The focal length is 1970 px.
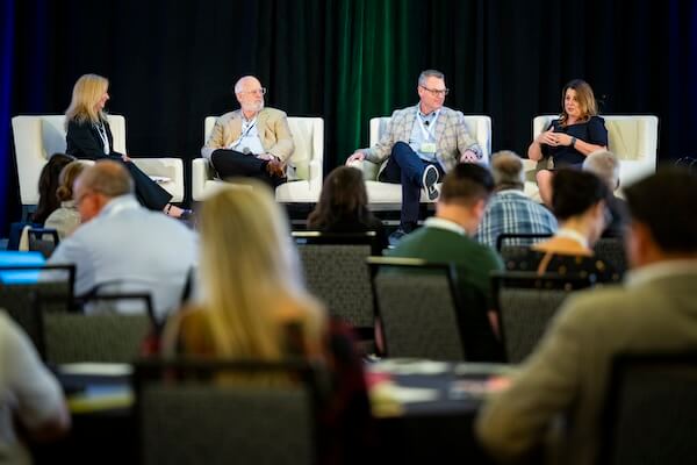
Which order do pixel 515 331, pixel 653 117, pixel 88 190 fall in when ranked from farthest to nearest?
pixel 653 117 → pixel 88 190 → pixel 515 331

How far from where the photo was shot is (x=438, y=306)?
567cm

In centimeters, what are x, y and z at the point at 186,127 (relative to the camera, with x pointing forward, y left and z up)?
(1685, 139, 90)

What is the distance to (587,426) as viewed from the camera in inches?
131

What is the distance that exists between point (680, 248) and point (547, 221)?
5.09 meters

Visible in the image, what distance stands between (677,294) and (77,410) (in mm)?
1122

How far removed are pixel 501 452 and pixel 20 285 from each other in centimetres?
255

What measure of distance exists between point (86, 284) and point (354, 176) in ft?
9.20

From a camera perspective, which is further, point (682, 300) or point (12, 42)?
point (12, 42)

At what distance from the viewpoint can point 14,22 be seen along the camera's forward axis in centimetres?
1628

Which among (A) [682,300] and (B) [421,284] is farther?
(B) [421,284]

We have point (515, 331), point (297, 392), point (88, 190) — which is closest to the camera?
point (297, 392)

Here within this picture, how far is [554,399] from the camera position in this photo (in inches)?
130

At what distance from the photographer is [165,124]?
16833 mm

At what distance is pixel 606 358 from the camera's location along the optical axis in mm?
3280

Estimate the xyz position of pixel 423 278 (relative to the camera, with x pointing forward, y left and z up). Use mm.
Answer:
(5659, -215, -132)

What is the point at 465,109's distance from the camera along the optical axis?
1659 cm

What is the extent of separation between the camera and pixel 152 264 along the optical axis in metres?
6.35

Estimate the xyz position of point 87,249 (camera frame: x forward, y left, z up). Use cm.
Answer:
(635, 84, -5)

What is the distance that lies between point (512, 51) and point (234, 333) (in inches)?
519

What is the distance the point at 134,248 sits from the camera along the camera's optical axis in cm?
637

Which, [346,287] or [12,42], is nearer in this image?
[346,287]

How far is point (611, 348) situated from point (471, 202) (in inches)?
132
